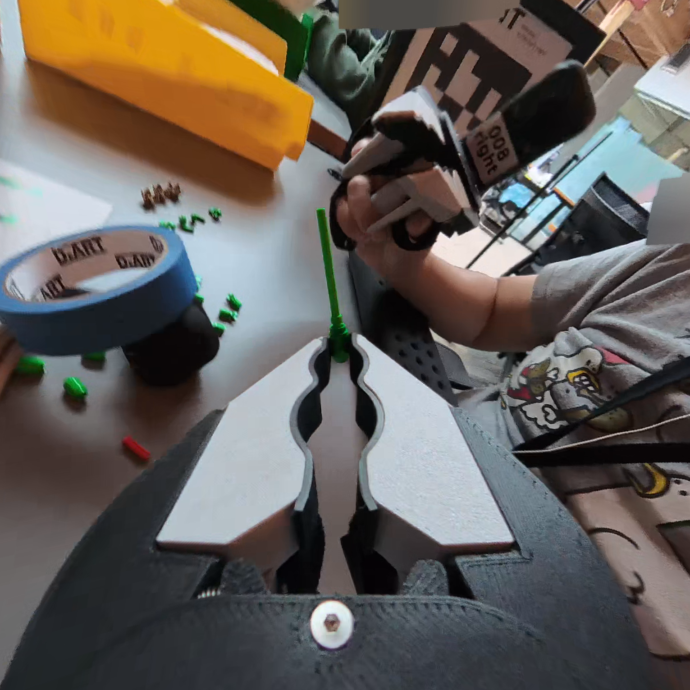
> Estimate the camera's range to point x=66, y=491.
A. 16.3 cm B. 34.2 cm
A
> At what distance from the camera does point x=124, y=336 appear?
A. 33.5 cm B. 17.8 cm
B
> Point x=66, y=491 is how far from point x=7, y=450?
3.1 cm
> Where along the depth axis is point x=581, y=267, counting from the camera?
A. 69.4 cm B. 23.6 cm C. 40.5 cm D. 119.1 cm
C
